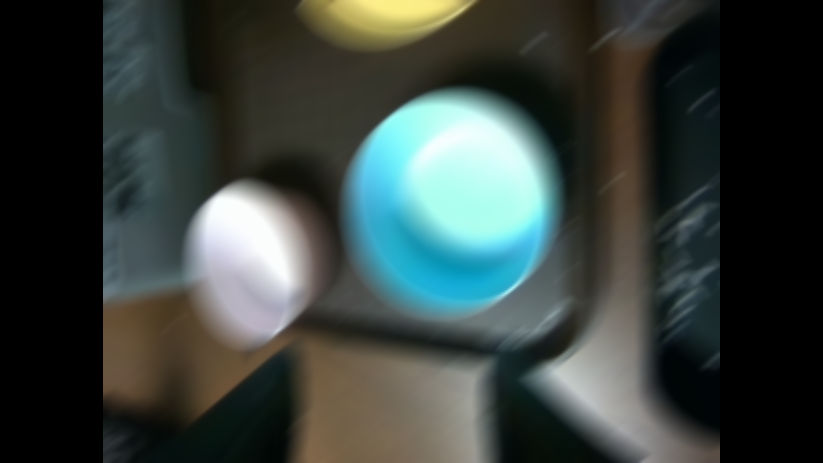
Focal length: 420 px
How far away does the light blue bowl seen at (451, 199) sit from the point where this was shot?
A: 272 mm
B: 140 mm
A
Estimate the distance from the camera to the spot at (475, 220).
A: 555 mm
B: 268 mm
B
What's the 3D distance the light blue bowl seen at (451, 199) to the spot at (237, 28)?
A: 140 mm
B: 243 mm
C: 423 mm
B
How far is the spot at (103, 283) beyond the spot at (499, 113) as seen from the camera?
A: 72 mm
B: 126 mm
B
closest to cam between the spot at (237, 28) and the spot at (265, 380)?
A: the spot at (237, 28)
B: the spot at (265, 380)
B
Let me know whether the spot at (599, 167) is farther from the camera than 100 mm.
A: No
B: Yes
B
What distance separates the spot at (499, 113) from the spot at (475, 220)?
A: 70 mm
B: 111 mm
A
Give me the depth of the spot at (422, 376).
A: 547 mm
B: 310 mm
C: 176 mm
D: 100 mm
B
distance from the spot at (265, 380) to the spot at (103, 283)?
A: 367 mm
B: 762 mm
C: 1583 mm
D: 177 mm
A
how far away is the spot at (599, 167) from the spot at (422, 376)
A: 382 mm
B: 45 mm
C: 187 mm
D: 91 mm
C
